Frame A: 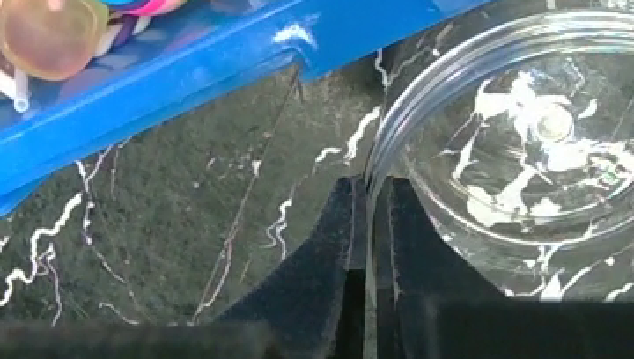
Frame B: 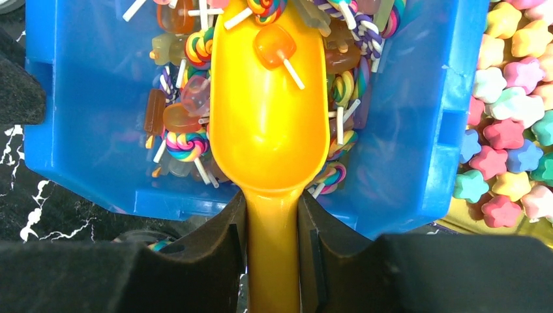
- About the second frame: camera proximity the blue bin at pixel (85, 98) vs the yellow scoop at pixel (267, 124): the blue bin
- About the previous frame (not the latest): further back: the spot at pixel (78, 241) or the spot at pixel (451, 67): the spot at pixel (78, 241)
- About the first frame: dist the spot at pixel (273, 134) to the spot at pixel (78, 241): 7.0 cm
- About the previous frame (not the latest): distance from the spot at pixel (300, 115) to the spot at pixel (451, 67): 7.5 cm
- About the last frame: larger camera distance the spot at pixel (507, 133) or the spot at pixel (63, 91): the spot at pixel (507, 133)
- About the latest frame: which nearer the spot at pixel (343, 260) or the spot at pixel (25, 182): the spot at pixel (343, 260)
